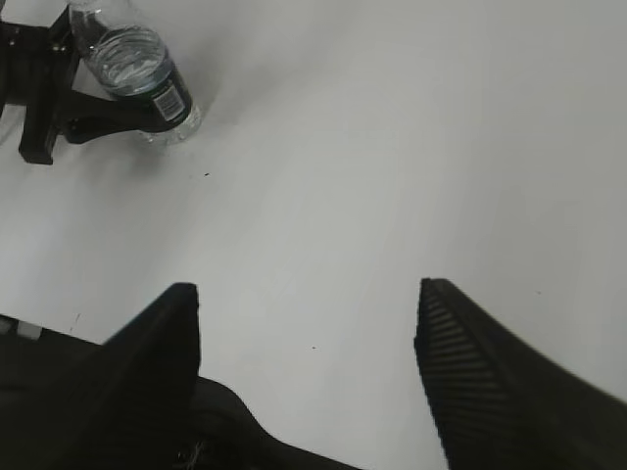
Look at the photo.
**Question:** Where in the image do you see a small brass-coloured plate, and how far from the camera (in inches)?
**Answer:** The camera can't see the small brass-coloured plate from here.

**Question:** Could you check which is nearer to the camera, the surface at (77, 26) or the surface at (385, 56)?
**Answer:** the surface at (77, 26)

